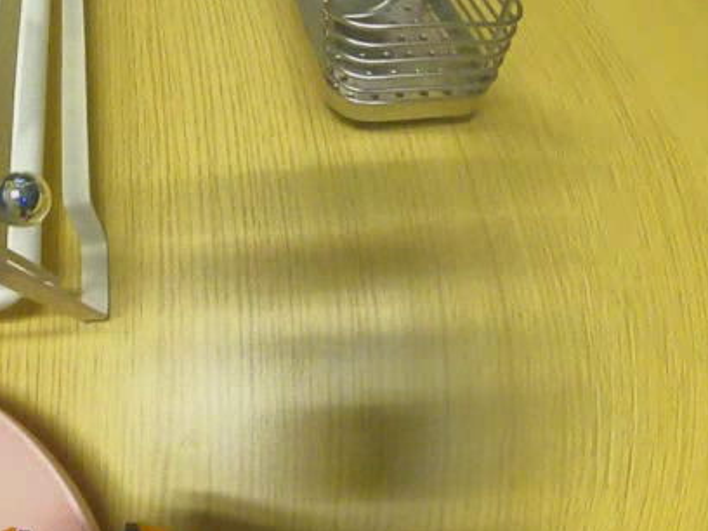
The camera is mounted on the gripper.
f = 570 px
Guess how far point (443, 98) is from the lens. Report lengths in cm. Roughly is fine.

23

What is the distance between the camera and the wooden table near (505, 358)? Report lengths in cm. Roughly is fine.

22

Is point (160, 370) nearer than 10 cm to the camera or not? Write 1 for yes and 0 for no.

0

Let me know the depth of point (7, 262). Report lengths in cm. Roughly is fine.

13

